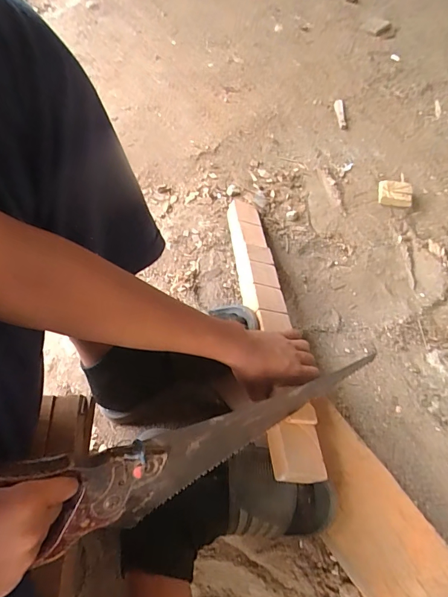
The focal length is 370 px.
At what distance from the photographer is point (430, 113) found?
2.953 ft

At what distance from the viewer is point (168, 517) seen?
42.7 cm

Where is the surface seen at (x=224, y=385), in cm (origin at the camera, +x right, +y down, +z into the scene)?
(0.1, 12.6, 54.2)

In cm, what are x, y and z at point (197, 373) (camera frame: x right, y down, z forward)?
(-3.8, 10.8, 53.3)

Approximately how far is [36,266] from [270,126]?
2.723 feet

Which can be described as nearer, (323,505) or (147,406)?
(323,505)

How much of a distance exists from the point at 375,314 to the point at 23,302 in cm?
57.5

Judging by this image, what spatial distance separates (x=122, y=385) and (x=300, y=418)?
0.245 meters

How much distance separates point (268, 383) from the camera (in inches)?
17.78

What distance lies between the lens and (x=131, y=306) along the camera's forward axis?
0.322 meters

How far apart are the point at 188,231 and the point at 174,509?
48.3cm

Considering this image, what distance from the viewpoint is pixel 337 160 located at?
2.767 feet

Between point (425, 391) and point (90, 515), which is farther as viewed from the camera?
point (425, 391)

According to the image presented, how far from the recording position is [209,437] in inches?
14.63

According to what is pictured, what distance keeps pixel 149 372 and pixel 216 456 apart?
174 mm

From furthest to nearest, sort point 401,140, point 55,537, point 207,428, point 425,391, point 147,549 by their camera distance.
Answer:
point 401,140
point 425,391
point 147,549
point 207,428
point 55,537

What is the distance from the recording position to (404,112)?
0.917 metres

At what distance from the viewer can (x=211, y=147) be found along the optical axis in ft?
2.840

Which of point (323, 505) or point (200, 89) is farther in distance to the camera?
point (200, 89)

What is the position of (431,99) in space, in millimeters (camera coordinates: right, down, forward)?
(519, -500, 930)

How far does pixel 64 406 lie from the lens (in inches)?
16.74

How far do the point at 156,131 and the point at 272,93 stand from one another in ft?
1.090

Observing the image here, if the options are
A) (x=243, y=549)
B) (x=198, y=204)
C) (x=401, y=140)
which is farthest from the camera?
(x=401, y=140)
